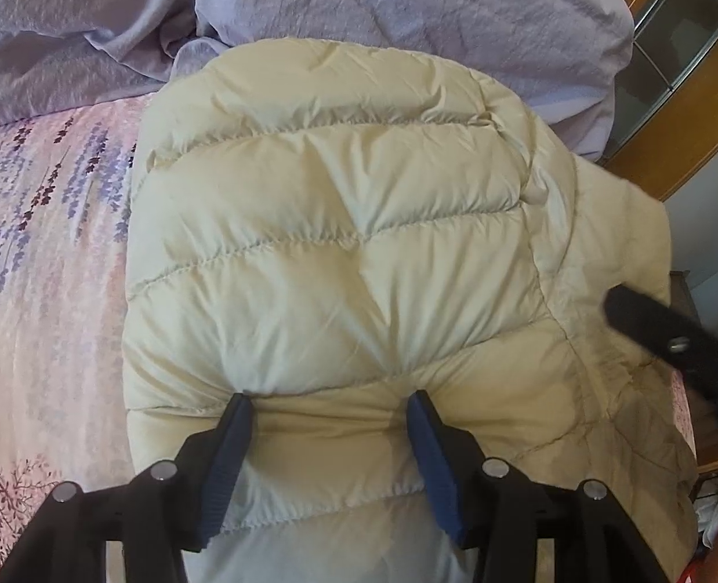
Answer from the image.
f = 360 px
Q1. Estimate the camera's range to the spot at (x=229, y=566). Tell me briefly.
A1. Depth: 8.5 cm.

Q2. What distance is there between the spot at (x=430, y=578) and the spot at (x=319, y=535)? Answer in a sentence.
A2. It's about 4.2 cm.

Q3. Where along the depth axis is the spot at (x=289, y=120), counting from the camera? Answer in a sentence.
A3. That's 11.8 cm.

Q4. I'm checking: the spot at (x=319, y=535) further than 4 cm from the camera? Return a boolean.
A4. True

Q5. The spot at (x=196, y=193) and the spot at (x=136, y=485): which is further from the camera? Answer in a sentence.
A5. The spot at (x=196, y=193) is more distant.

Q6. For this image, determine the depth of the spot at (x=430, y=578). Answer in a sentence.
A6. I'd say 8.9 cm.

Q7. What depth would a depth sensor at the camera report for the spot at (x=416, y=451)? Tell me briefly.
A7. Roughly 10.0 cm.

